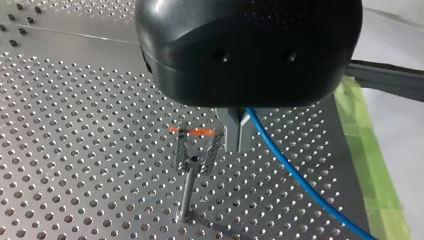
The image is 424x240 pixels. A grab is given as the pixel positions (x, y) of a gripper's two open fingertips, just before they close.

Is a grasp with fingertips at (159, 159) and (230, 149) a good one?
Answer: Yes

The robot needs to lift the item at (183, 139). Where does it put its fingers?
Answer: [[195, 128], [200, 181]]

